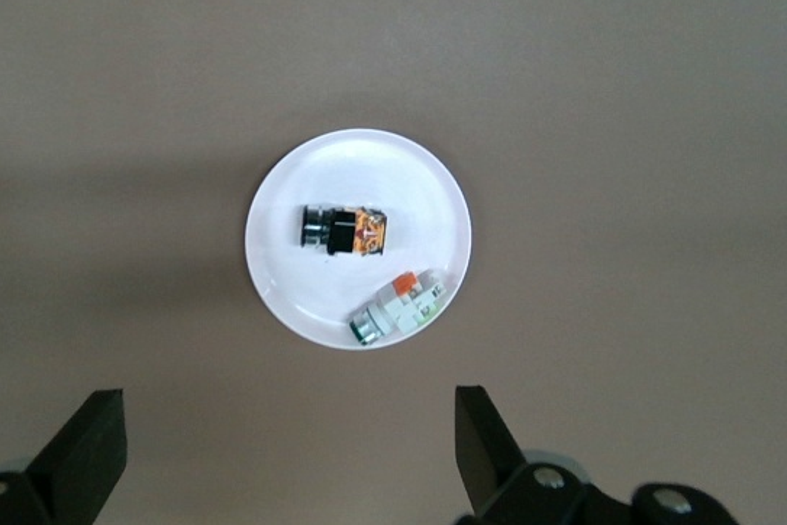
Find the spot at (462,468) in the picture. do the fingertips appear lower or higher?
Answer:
higher
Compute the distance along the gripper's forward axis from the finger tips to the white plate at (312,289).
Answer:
about 0.309 metres
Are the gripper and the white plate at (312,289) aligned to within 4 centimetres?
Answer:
no
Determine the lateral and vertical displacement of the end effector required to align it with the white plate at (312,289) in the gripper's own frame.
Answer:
0.002 metres to the right / 0.058 metres down
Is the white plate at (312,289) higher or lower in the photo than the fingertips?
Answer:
higher
